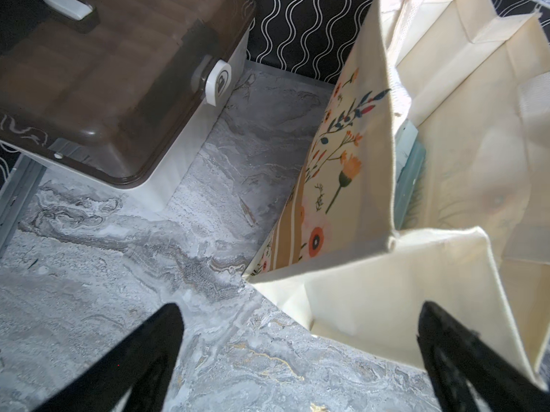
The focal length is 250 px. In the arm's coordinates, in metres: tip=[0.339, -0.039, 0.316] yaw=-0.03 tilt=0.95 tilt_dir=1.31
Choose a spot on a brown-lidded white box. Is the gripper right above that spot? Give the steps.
Brown-lidded white box: at (88, 87)
Going straight down, the gripper lands at: (239, 308)
Error right in the picture ≈ -0.153 m
Error up in the picture ≈ 0.156 m
Picture right, in the arm's axes = (cos(yaw), sin(yaw)) = (cos(-0.03), sin(-0.03)) = (1.000, -0.030)
Picture up, in the arm's axes = (-sin(yaw), cos(yaw)) = (0.030, 1.000)
Move = error right × picture right + error up × picture up = -0.153 × (1.000, -0.030) + 0.156 × (0.030, 1.000) = (-0.148, 0.161) m
Target = tip + move = (0.339, -0.039) + (-0.148, 0.161) = (0.191, 0.122) m
Distance to move = √((-0.148)² + 0.161²) = 0.219 m
Lined up (within 0.02 m)? 0.219 ≥ 0.02, so no
